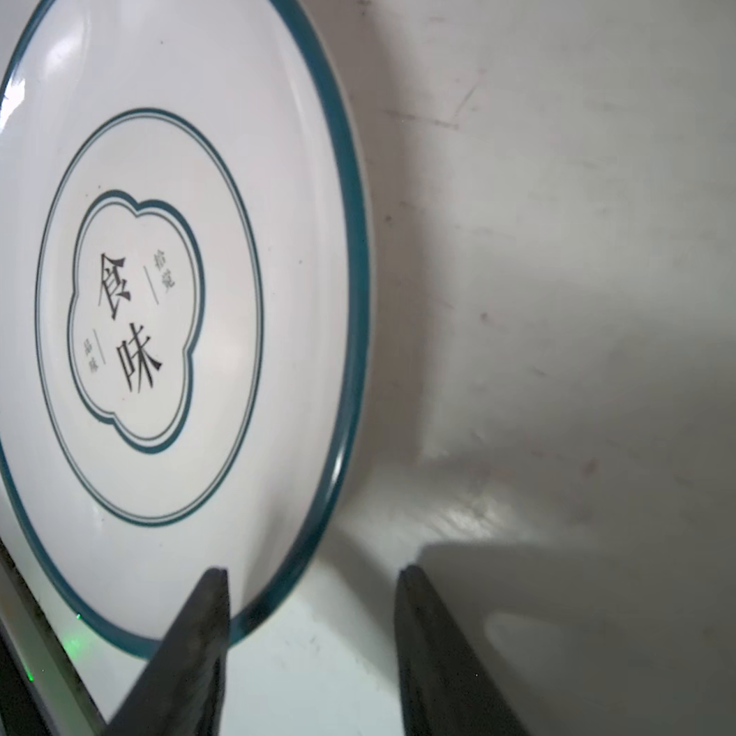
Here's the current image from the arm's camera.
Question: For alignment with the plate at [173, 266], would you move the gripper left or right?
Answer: left

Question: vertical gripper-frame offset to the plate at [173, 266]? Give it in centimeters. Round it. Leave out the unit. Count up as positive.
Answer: 4

